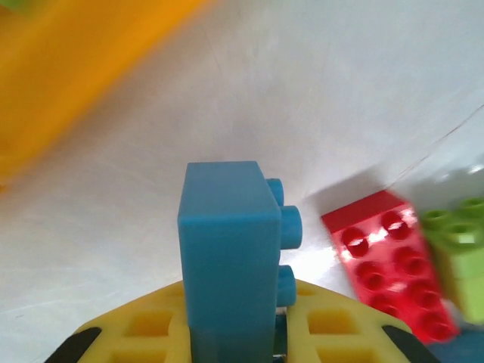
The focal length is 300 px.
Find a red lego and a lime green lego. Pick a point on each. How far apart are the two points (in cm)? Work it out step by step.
Red lego: pixel (379, 241), depth ~ 11.5 cm
Lime green lego: pixel (454, 232), depth ~ 11.1 cm
Difference across the image ~ 2.7 cm
Depth difference = 11.5 - 11.1 = 0.4 cm
Total distance = sqrt(difference across the image**2 + depth difference**2) = sqrt(2.7**2 + 0.4**2) = 2.7 cm
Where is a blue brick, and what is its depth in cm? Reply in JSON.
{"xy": [236, 226], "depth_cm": 5.4}
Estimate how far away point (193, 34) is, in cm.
11.9
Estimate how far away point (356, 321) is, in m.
0.063
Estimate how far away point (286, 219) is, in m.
0.066
